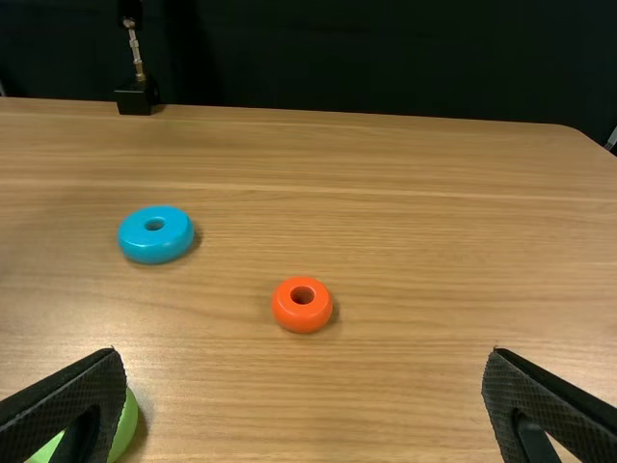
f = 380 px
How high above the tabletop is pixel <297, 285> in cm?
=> Its height is 2.1cm.
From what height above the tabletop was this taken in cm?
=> It's 22.3cm up.
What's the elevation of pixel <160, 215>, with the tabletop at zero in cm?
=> It's 2.0cm up.
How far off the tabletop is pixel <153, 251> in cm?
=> Its height is 1.5cm.
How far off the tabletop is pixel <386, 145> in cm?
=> It's 0.0cm up.
